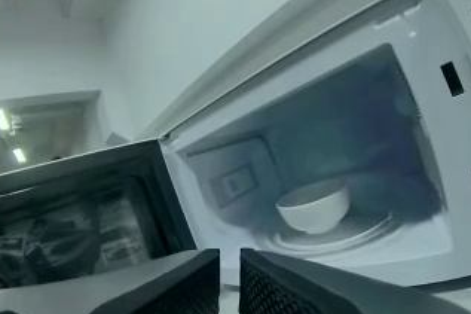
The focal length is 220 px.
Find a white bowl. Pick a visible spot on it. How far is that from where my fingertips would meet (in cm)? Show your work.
Where the fingertips would meet: at (212, 243), depth ~ 10.7 cm
White bowl: at (312, 206), depth ~ 24.3 cm
Forward = object depth - fingertip depth = 24.3 - 10.7 = 13.6 cm
Right of the fingertips ~ 10.6 cm
Down from the fingertips ~ 2.6 cm
Total distance = sqrt(forward**2 + right**2 + down**2) = sqrt(13.6**2 + 10.6**2 + 2.6**2) = 17.4 cm
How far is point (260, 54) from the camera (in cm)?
118.8
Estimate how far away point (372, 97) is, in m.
0.361
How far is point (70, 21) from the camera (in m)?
2.120
